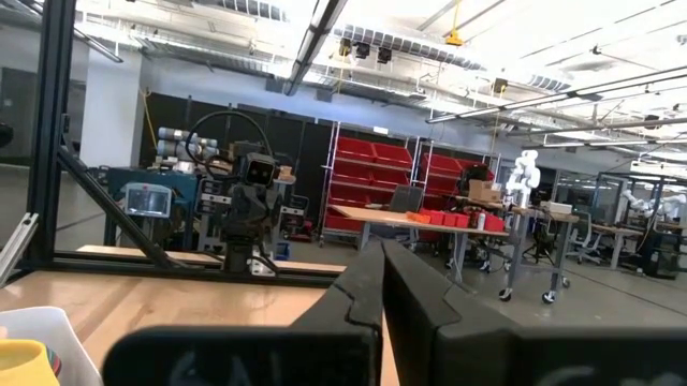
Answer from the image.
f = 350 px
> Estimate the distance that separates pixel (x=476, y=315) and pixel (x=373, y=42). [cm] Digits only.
417
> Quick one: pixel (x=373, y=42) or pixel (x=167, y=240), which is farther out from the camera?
pixel (x=373, y=42)
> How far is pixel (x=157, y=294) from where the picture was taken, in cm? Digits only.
62
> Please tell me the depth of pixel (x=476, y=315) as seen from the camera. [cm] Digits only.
6
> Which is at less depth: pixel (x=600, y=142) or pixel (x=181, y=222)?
pixel (x=181, y=222)
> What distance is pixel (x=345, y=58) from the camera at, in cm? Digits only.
456
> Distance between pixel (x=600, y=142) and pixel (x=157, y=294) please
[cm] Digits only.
606
